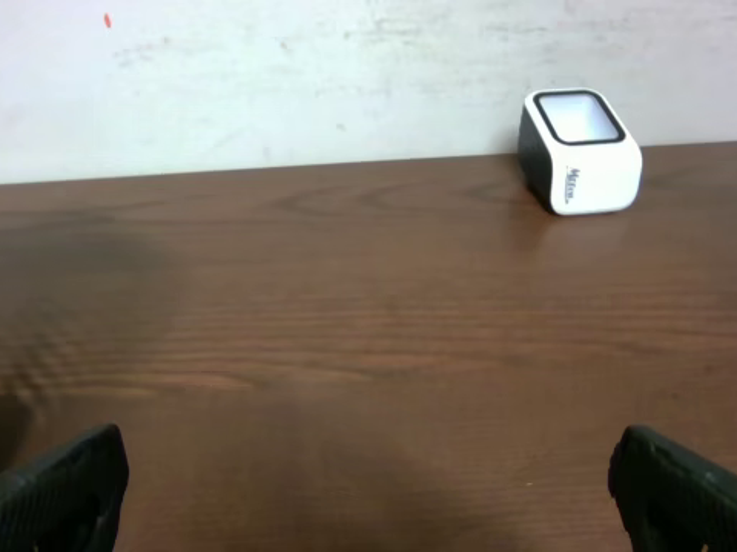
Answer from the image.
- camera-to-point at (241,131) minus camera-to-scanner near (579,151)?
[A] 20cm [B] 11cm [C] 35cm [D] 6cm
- [B]
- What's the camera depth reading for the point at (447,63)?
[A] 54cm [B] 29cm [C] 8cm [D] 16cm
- [A]
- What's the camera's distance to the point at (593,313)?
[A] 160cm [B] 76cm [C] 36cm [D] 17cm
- [C]
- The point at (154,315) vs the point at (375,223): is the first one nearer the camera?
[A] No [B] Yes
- [B]
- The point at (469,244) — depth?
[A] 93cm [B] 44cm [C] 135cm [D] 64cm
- [B]
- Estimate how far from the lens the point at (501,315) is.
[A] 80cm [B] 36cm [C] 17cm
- [B]
